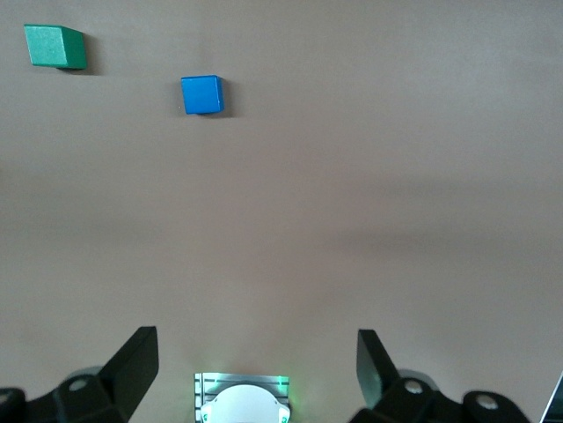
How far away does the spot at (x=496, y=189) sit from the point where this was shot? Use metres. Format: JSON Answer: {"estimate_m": 0.582}
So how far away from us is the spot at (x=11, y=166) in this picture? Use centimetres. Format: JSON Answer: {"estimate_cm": 54.9}
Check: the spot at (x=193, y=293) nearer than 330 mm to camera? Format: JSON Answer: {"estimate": false}
